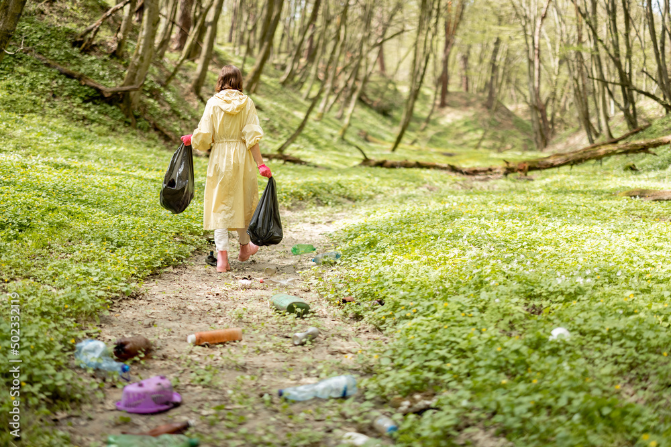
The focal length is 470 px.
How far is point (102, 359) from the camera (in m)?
3.22
